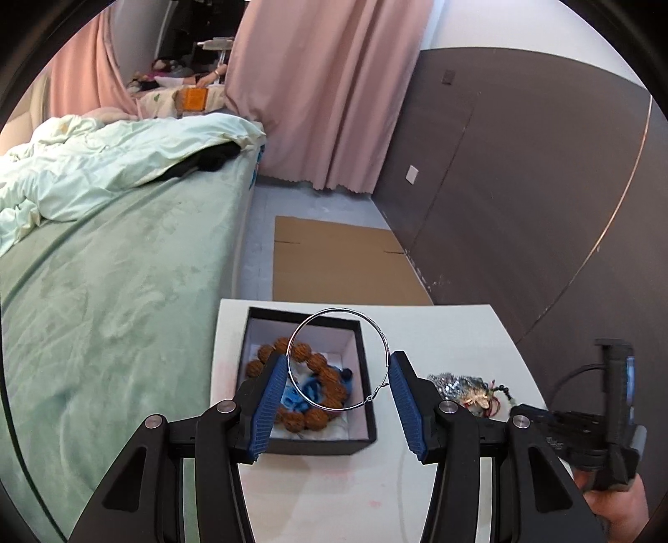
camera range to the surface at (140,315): 23.4cm
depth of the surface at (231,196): 49.6cm
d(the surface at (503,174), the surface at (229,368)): 96.1cm
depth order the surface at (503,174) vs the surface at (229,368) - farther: The surface at (503,174)
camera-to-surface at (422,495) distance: 17.4cm
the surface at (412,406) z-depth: 7.7cm
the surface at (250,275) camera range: 94.6cm
